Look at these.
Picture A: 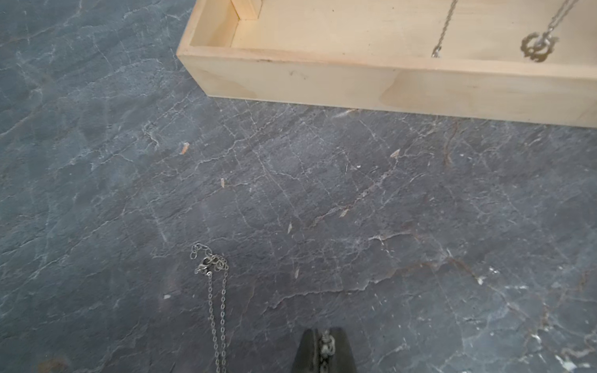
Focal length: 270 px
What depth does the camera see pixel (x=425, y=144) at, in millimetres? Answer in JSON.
{"result_mm": 160}
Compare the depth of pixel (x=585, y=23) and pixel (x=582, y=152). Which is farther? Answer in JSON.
{"result": "pixel (x=585, y=23)"}
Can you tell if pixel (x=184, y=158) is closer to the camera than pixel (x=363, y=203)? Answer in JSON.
{"result": false}
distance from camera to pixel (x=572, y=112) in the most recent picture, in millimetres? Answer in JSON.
{"result_mm": 137}
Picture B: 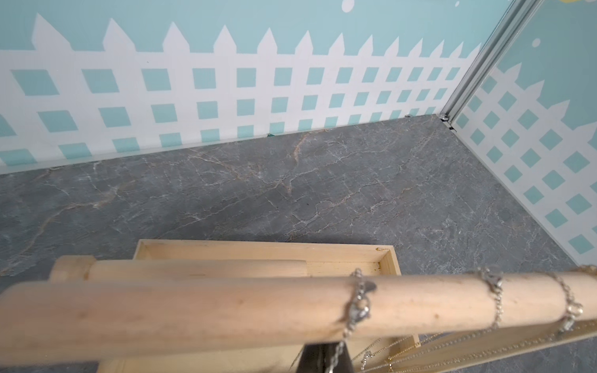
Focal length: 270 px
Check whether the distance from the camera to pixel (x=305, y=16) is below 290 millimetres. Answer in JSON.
{"result": false}
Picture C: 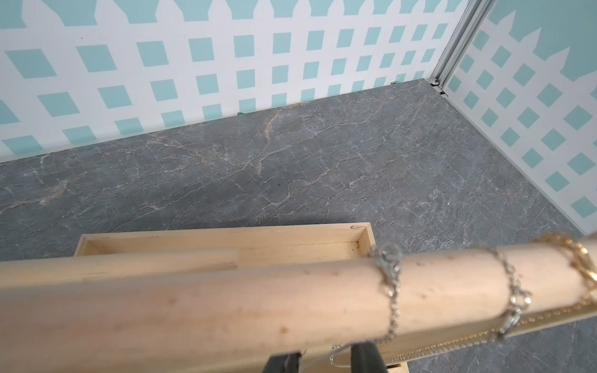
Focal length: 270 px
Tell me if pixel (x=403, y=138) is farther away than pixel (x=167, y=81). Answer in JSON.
{"result": true}
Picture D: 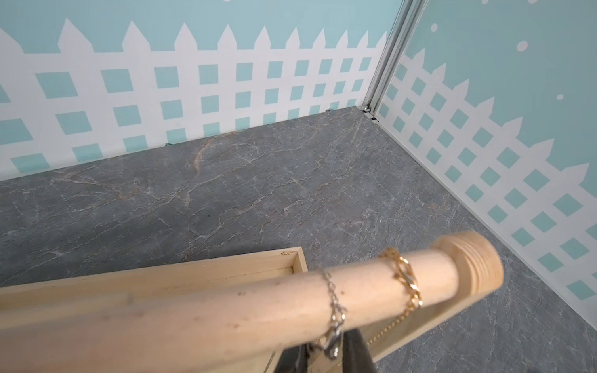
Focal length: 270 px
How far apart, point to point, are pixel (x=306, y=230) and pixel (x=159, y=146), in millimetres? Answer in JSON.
{"result_mm": 287}
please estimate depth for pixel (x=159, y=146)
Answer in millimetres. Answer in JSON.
{"result_mm": 474}
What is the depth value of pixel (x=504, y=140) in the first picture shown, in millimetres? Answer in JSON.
{"result_mm": 151}
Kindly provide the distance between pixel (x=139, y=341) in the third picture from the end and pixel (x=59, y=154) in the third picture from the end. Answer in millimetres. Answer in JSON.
{"result_mm": 451}
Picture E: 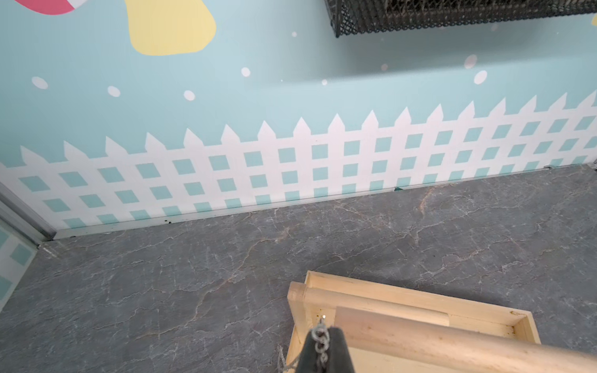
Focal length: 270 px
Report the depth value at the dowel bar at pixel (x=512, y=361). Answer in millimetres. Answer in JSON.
{"result_mm": 115}
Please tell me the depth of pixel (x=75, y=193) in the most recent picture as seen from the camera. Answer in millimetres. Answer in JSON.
{"result_mm": 498}
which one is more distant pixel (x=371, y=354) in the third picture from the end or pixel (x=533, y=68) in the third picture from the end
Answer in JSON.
{"result": "pixel (x=533, y=68) in the third picture from the end"}
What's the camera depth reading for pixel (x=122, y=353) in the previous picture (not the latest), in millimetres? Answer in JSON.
{"result_mm": 57}
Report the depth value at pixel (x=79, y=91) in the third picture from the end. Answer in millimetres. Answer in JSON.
{"result_mm": 366}
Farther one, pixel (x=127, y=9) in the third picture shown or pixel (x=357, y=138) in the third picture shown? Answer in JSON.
{"result": "pixel (x=357, y=138) in the third picture shown"}
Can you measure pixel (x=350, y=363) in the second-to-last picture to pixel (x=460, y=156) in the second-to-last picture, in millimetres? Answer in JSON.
{"result_mm": 611}
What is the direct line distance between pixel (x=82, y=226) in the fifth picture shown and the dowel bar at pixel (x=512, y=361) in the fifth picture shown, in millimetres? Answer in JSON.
{"result_mm": 678}
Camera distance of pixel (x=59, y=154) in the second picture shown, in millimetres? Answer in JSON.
{"result_mm": 401}
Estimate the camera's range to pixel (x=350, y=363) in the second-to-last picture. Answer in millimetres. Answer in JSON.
{"result_mm": 73}
